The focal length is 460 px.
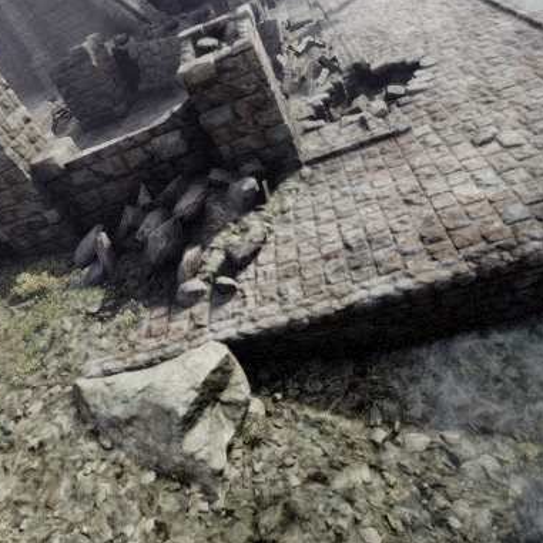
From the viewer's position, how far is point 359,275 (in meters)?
5.88

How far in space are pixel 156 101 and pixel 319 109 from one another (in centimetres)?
523

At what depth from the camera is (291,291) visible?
614cm

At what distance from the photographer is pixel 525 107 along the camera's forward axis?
7.10 m

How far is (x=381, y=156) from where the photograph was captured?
761 centimetres

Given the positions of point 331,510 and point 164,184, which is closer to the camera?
point 331,510

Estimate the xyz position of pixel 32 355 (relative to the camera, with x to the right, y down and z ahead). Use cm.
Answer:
(-343, 116, 678)

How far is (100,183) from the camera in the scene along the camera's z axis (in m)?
8.59

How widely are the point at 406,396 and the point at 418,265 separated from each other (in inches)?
61.1

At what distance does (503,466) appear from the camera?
16.1 ft

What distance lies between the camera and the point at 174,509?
190 inches

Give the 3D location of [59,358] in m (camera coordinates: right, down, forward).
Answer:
(-2.91, 1.15, 6.48)

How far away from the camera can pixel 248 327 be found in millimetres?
5826

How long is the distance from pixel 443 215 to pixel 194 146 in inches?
178

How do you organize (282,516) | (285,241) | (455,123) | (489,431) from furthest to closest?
1. (455,123)
2. (285,241)
3. (489,431)
4. (282,516)

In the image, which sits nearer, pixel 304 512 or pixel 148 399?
pixel 304 512

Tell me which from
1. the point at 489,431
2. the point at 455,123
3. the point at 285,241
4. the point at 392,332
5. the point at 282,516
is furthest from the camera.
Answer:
the point at 455,123

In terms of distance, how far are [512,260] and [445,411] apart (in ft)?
6.12

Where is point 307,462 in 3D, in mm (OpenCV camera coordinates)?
(379, 1971, 5104)

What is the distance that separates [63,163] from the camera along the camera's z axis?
328 inches

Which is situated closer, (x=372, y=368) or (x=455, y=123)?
(x=372, y=368)

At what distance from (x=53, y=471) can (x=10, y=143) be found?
5.60 metres

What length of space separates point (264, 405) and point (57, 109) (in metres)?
12.6
